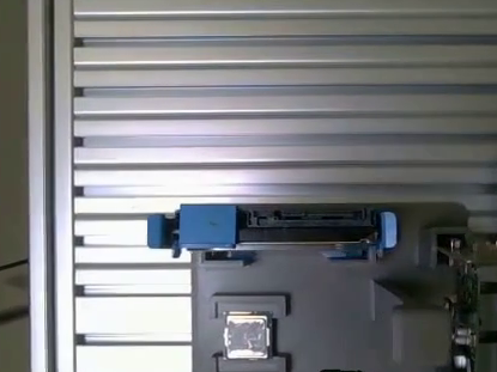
- Is the breadth of the small silver chip smaller than 2 cm? Return a boolean.
- false
- please estimate depth for the small silver chip
Reply in plain English.
- The small silver chip appears at a camera distance of 35.8 cm.
